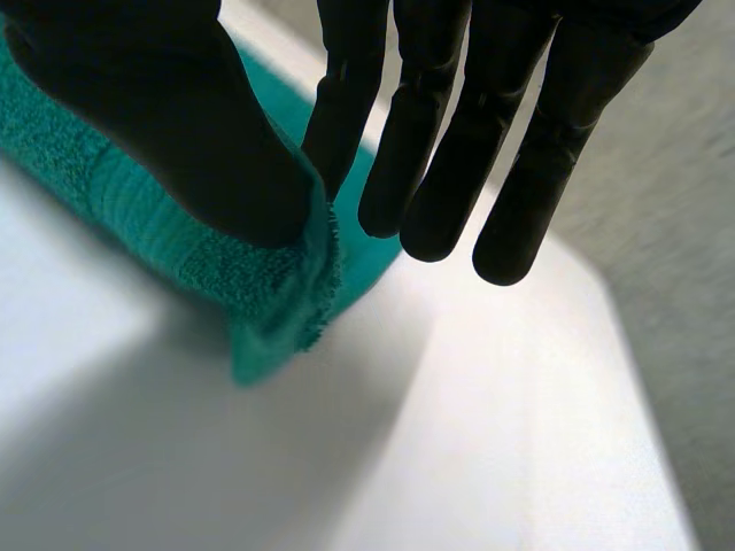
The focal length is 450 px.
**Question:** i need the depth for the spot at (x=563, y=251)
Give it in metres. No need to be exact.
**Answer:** approximately 0.60 meters

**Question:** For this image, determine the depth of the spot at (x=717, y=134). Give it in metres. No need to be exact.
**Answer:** approximately 0.54 meters

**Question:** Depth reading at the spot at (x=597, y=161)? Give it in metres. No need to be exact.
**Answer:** approximately 0.60 meters

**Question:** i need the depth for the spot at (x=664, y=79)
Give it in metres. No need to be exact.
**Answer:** approximately 0.54 meters

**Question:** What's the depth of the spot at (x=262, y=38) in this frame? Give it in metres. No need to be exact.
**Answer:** approximately 0.57 meters

